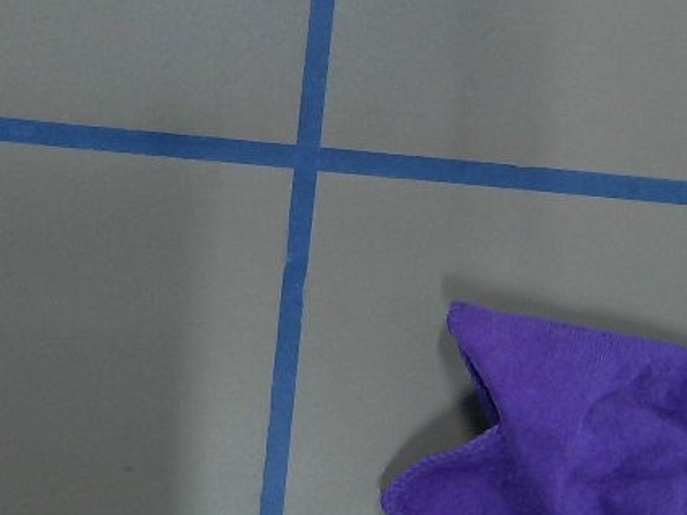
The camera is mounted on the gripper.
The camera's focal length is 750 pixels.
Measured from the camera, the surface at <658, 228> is 33 centimeters away.
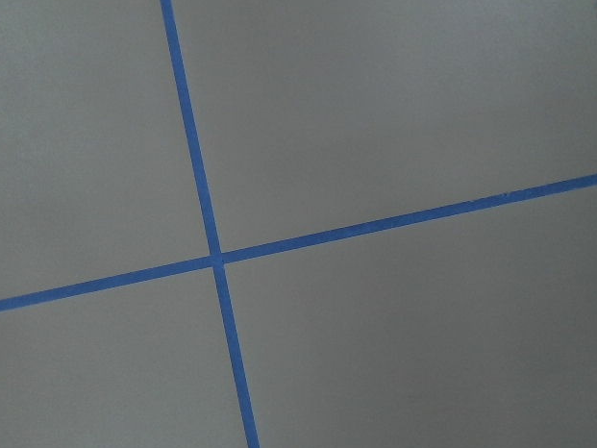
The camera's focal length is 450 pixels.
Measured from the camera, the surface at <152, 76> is 40 centimeters away.
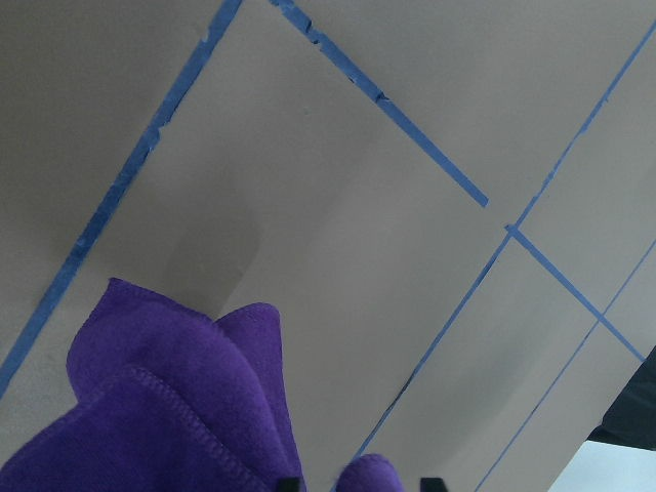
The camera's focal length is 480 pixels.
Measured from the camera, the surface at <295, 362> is 44 centimeters away.
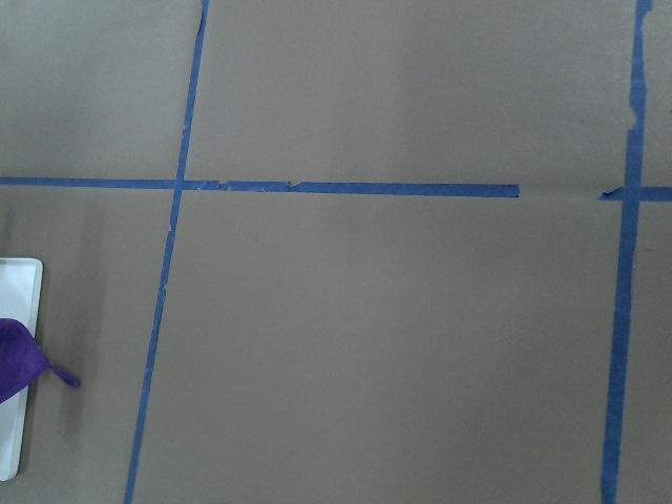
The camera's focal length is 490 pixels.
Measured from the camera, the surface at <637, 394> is 31 centimeters away.
